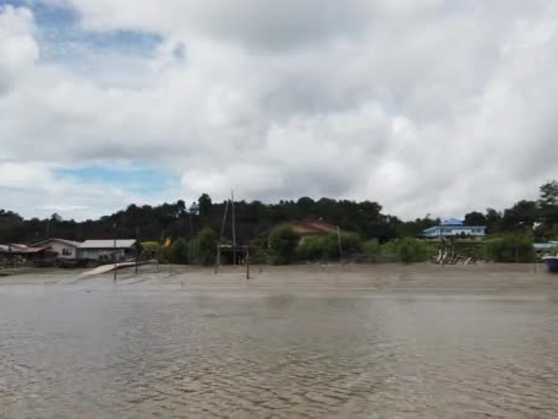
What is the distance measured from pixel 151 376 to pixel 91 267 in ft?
175

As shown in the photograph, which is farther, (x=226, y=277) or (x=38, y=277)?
(x=38, y=277)

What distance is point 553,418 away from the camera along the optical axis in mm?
9666

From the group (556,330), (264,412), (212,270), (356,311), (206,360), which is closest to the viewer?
(264,412)

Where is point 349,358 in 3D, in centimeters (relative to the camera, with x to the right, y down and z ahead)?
(163, 346, 1488)

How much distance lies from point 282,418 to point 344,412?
103 cm

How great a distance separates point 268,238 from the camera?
64428mm

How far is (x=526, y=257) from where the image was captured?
5012 centimetres

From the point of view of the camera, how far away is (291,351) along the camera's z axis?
16.0 meters

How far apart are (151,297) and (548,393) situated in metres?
26.5

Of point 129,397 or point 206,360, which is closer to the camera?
point 129,397

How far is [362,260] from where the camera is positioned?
54177 mm

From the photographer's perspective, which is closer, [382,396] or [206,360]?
[382,396]

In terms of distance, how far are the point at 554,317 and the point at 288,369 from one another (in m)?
13.1

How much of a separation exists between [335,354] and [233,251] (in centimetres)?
4798

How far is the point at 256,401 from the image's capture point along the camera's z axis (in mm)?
10839

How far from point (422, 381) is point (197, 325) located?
10.7 metres

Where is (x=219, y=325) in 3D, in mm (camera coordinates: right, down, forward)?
(-1991, 3880, 21393)

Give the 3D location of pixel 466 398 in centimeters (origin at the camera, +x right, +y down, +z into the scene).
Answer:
(321, 324, 1099)

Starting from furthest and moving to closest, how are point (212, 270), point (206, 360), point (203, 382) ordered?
1. point (212, 270)
2. point (206, 360)
3. point (203, 382)

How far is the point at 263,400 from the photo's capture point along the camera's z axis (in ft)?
35.8

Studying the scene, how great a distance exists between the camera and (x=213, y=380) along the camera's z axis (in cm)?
1257

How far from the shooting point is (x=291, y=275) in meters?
47.1
